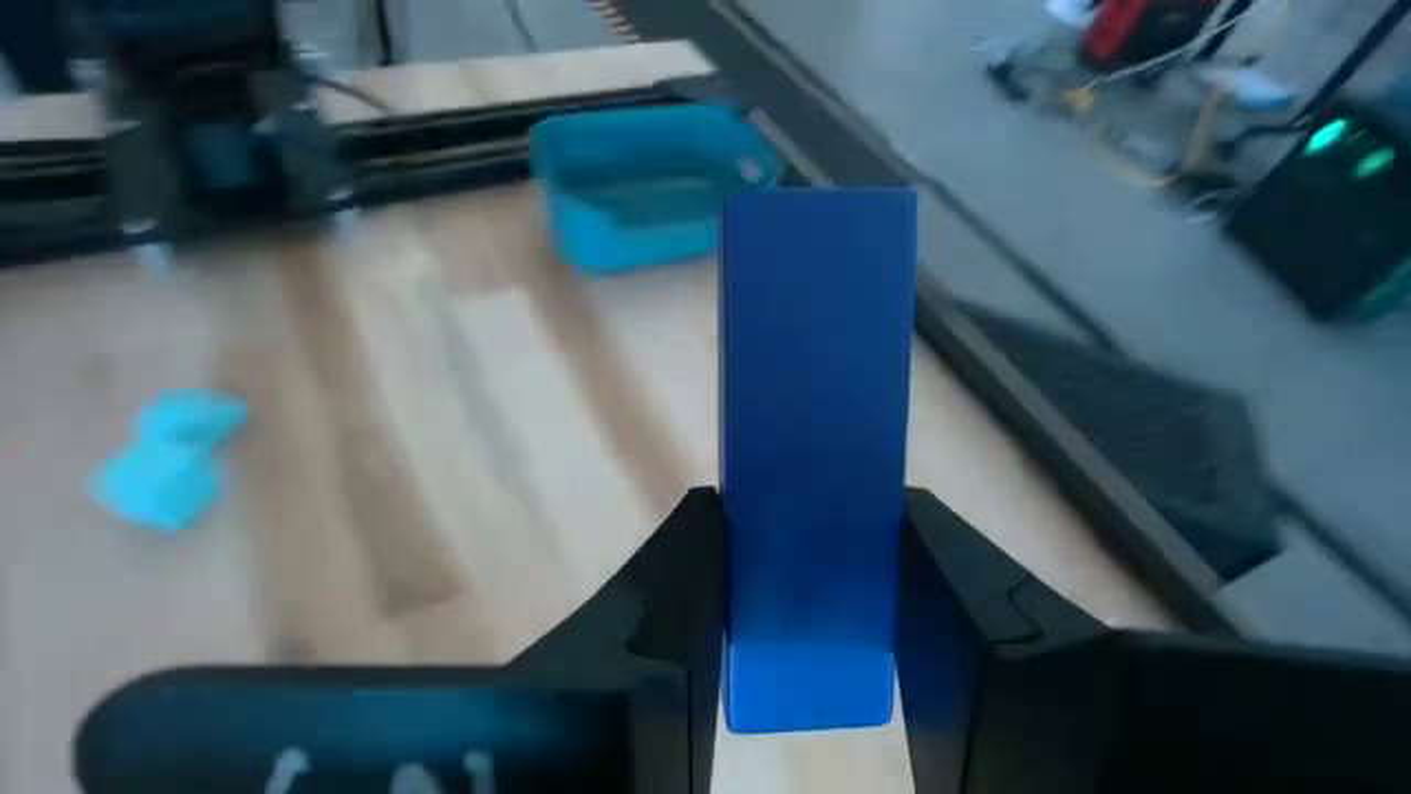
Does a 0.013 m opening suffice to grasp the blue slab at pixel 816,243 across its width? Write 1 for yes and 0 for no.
0
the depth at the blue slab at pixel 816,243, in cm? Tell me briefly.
Along the camera's viewing axis, the blue slab at pixel 816,243 is 9 cm out.
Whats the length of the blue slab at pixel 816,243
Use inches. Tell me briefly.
Lengthwise, the blue slab at pixel 816,243 comes in at around 3 in.
